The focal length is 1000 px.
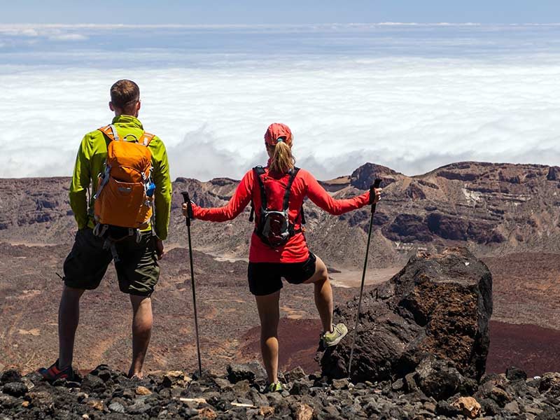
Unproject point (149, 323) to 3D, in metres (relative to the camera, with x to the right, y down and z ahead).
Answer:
(-1.19, 1.05, 9.31)

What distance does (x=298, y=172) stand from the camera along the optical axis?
8999 millimetres

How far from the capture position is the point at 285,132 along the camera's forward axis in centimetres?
900

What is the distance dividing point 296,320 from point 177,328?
650 cm

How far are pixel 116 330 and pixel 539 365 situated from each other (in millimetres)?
23036

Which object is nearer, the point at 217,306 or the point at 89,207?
the point at 89,207

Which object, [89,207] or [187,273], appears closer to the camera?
[89,207]

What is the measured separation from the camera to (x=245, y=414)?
331 inches

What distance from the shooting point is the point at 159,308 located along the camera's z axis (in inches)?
2452

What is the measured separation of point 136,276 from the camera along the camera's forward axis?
9145 mm

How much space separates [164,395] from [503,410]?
10.2ft

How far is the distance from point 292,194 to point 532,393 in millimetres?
3618

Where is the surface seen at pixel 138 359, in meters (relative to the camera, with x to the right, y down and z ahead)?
(-1.32, 1.40, 9.51)

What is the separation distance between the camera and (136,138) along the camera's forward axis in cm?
871

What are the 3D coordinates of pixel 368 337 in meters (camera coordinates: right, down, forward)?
(1.09, 1.57, 12.26)

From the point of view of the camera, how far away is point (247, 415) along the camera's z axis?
331 inches

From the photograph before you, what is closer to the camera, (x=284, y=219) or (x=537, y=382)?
(x=284, y=219)

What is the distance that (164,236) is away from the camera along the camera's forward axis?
364 inches

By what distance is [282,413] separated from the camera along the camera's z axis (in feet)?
28.0

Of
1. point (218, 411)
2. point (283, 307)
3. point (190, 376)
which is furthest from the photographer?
point (283, 307)

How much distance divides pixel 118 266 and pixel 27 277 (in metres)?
69.2

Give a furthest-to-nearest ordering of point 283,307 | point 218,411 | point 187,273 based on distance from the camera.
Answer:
point 187,273
point 283,307
point 218,411

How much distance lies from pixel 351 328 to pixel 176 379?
165 inches
